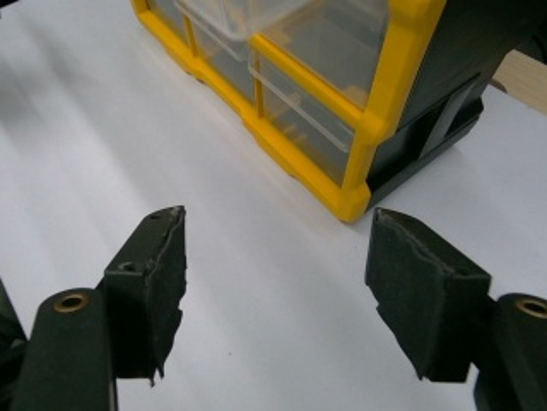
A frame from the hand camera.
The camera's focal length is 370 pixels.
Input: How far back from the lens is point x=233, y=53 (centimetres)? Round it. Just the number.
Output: 33
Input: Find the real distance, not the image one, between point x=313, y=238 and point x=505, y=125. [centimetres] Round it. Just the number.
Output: 22
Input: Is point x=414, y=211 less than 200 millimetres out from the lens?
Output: no
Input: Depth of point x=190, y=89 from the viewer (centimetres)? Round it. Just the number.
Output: 42
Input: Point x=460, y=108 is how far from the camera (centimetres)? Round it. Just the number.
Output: 32
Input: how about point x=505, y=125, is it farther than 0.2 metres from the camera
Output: yes
